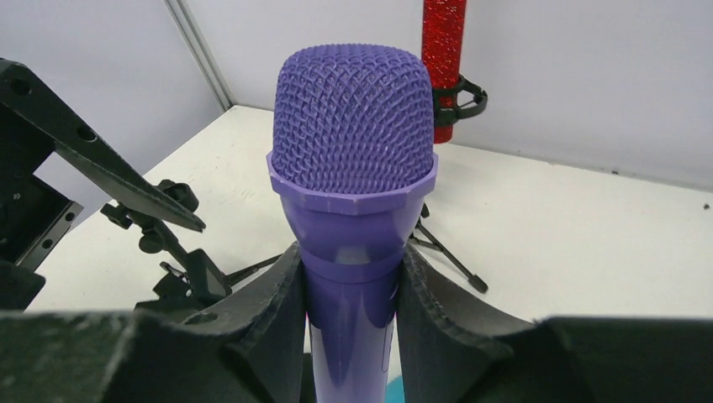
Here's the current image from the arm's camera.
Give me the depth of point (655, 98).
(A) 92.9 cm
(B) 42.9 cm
(B) 42.9 cm

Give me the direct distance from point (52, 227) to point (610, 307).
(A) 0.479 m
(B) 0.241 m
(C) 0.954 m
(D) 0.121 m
(A) 0.479 m

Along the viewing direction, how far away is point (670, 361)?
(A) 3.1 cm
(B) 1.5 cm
(A) 3.1 cm

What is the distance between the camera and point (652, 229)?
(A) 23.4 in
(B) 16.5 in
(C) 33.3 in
(B) 16.5 in

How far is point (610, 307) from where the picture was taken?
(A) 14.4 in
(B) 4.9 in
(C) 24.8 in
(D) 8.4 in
(A) 14.4 in

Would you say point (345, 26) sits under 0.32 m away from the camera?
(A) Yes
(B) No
(B) No

